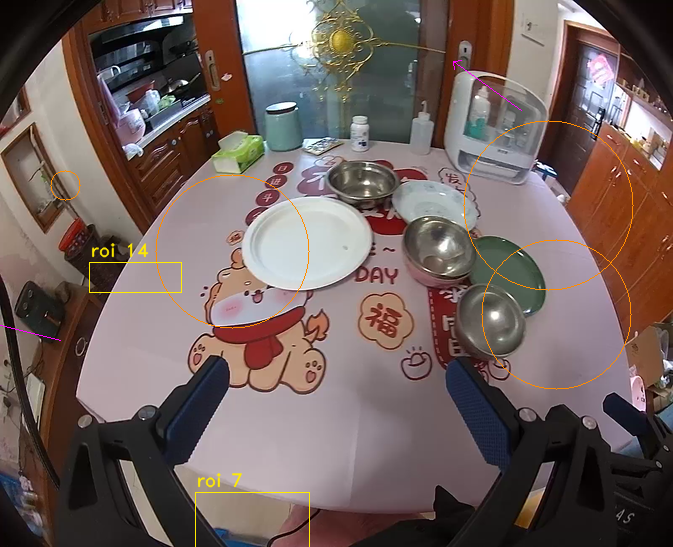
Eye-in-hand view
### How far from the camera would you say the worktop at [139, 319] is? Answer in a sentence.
Seen from the camera, the worktop at [139, 319] lies at a depth of 0.378 m.

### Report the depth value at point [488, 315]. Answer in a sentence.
By my estimate, point [488, 315] is 0.323 m from the camera.

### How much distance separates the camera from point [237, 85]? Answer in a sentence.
By my estimate, point [237, 85] is 0.597 m from the camera.

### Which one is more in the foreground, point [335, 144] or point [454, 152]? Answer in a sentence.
Between point [335, 144] and point [454, 152], the one closer to the camera is point [454, 152].

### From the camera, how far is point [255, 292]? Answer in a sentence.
Point [255, 292] has a depth from the camera of 0.405 m.

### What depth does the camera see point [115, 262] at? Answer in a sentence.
The z-distance from the camera to point [115, 262] is 1.106 m.

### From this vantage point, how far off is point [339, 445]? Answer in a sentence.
Point [339, 445] lies at roughly 0.272 m from the camera.

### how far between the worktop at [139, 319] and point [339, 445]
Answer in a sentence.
The distance of the worktop at [139, 319] from point [339, 445] is about 0.406 m.

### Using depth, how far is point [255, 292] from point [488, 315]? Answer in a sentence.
The segment joining point [255, 292] and point [488, 315] has a length of 0.361 m.

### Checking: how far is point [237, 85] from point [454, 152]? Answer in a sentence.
From point [237, 85] to point [454, 152] it is 0.694 m.

